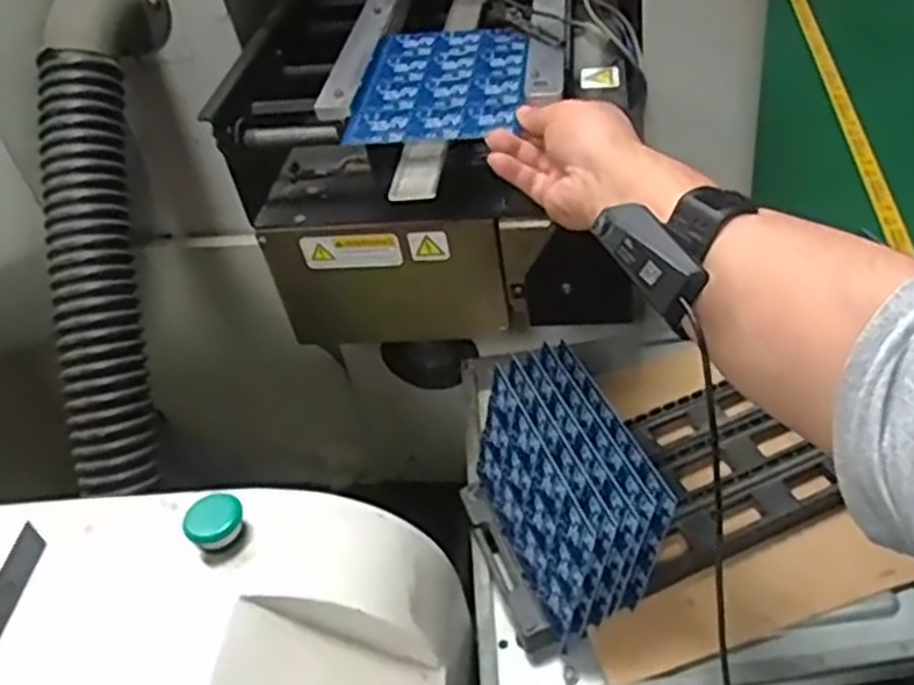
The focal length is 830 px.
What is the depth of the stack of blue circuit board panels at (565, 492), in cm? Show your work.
Edge pixels: (504, 361), (631, 608)
True size: about 23.3 cm
Size in pixels = sqrt((631 - 504)^2 + (608 - 361)^2) = 278 px
Distance = focal length * true size / size in pixels = 830 * 23.3 / 278 = 69.6 cm
